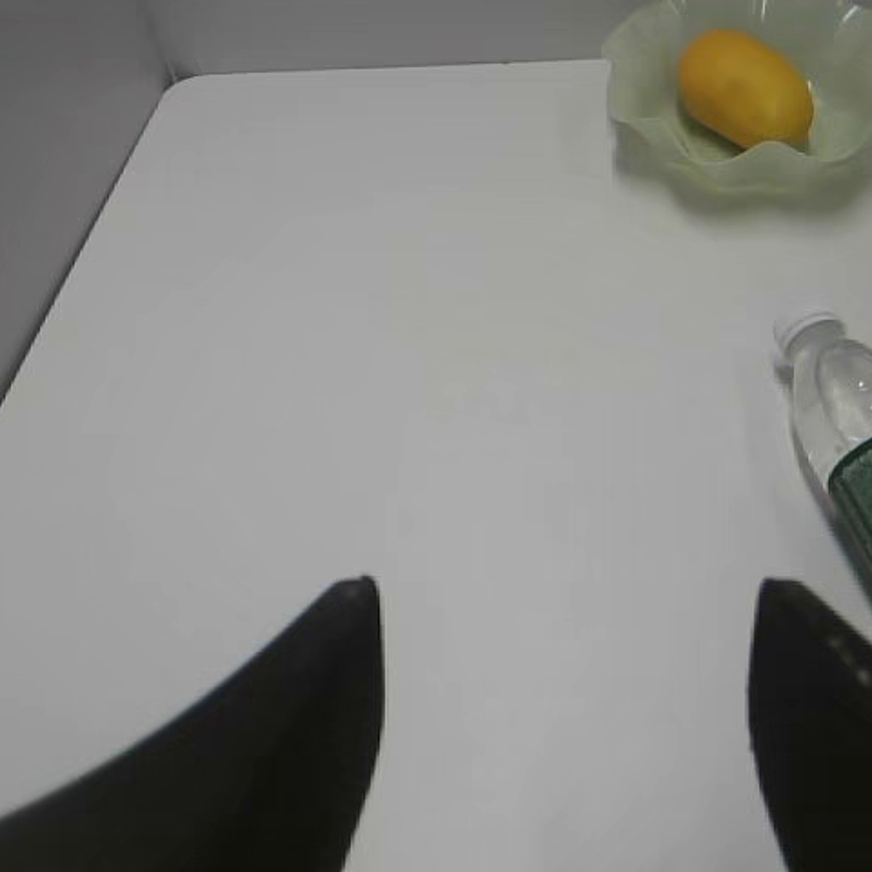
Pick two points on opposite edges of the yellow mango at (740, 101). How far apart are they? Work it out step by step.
True span ≈ 6.0 cm
Endpoints: (721, 134), (771, 49)
Span in the image = √((771 − 721)² + (134 − 49)²) = 99 px
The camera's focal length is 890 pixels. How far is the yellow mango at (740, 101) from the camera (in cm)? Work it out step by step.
Depth = focal length × true span / span in the image = 890 × 6.0 / 99 = 53.9 cm
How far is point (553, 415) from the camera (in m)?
0.457
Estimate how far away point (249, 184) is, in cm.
60.2
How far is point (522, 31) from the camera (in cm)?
67.7
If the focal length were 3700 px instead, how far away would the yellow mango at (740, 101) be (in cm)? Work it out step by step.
Depth = focal length × true span / span in the image = 3700 × 6.0 / 99 = 224.2 cm
